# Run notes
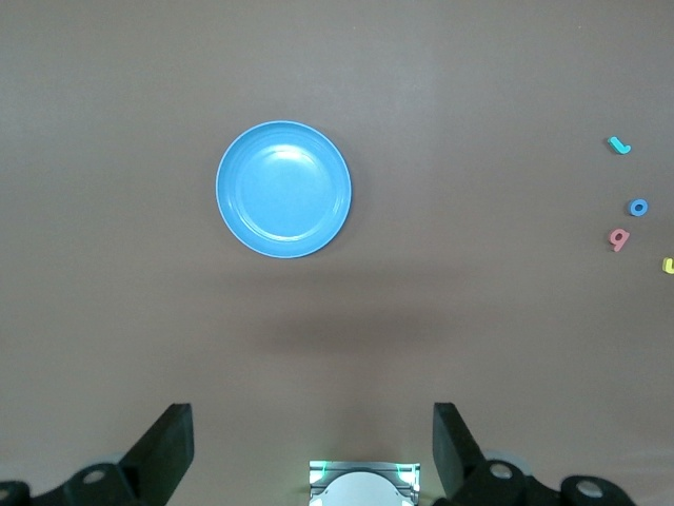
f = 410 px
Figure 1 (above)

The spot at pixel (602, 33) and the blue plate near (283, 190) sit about 49.5 centimeters from each other.
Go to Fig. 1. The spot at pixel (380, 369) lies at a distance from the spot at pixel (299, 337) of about 14.5 centimeters.
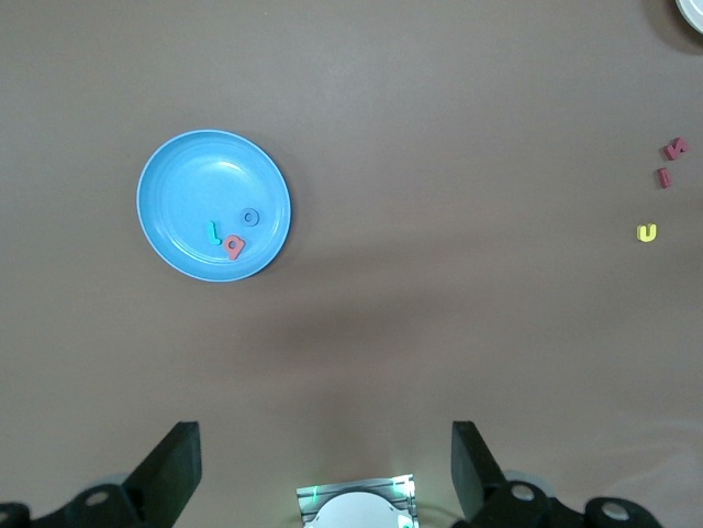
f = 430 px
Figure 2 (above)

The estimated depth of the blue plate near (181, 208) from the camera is 56.7 centimeters.
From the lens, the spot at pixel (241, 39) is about 52.2 centimeters away.
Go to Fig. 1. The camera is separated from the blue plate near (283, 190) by 61.0 centimeters.
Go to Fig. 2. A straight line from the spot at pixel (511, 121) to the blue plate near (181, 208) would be 45.3 centimeters long.
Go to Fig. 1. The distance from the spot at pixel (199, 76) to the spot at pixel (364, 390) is 55.2 centimeters.
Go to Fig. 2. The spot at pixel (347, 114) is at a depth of 55.1 centimeters.
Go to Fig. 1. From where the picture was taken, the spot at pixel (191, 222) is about 63.1 centimeters away.
